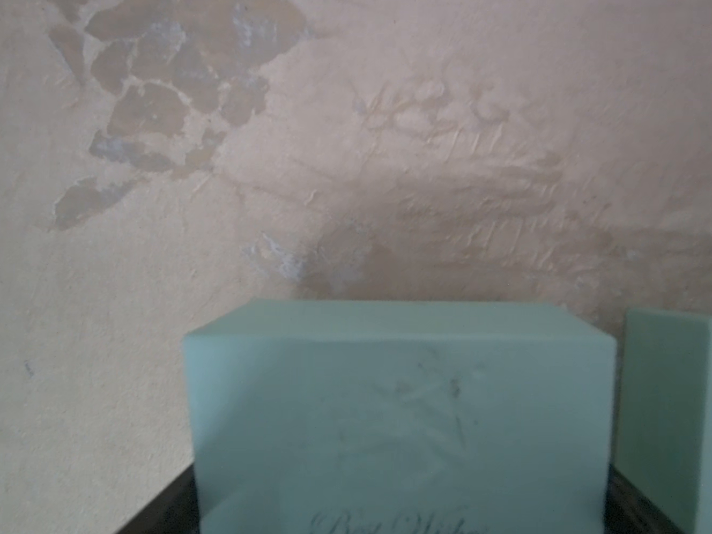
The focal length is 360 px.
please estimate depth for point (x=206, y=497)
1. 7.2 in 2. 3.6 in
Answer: 2. 3.6 in
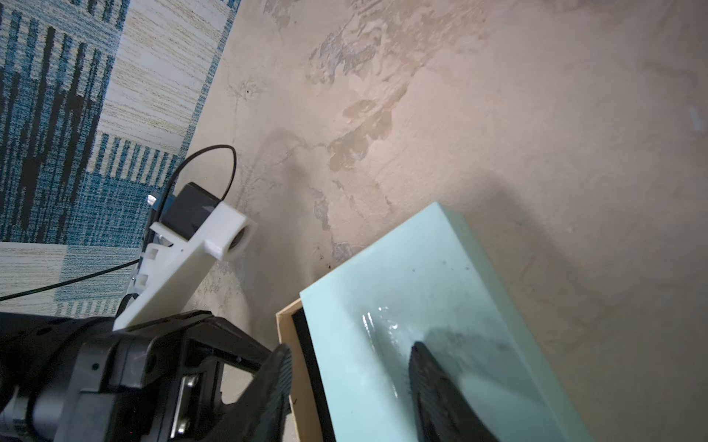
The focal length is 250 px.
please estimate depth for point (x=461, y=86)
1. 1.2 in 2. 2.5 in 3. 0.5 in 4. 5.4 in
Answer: 4. 5.4 in
